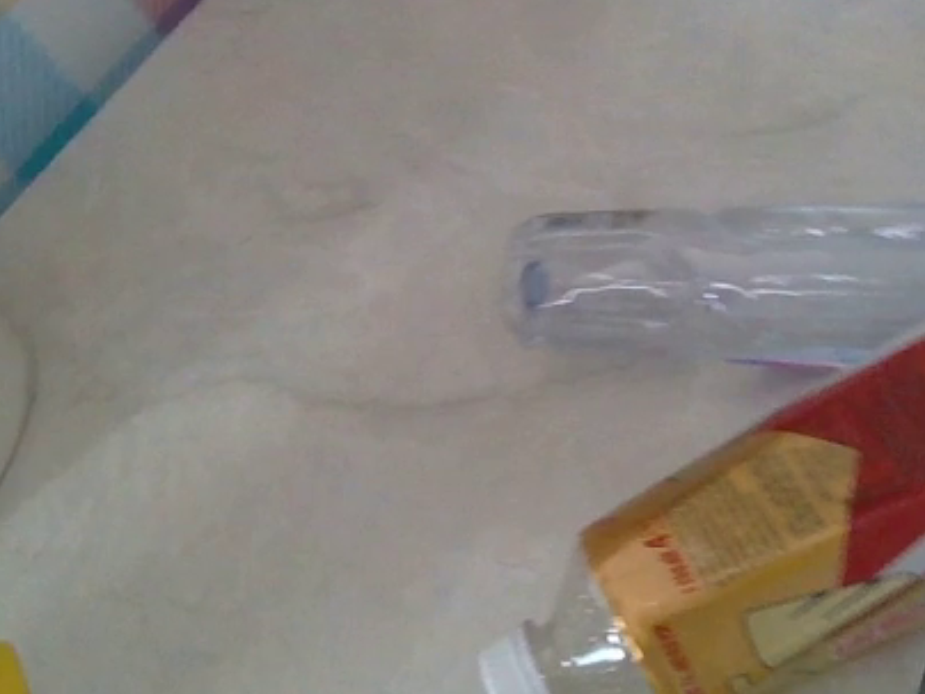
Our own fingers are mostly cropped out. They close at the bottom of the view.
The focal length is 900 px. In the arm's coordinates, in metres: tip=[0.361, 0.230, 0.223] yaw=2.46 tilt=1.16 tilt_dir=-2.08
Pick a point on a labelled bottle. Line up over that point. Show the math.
Labelled bottle: at (839, 525)
Spot straight below the gripper: below the picture
Error right in the picture: about 0.045 m
Error up in the picture: about 0.076 m
Picture right, in the arm's axes = (cos(yaw), sin(yaw)) = (cos(2.46), sin(2.46)) = (-0.777, 0.630)
Picture up, in the arm's axes = (-sin(yaw), cos(yaw)) = (-0.630, -0.777)
Move = error right * picture right + error up * picture up = 0.045 * (-0.777, 0.630) + 0.076 * (-0.630, -0.777) = (-0.083, -0.031) m
Target = tip + move = (0.361, 0.230) + (-0.083, -0.031) = (0.278, 0.199) m
Length of the move = sqrt((-0.083)^2 + (-0.031)^2) = 0.089 m
Lined up before moving (within 0.02 m)? 0.089 >= 0.02, so no
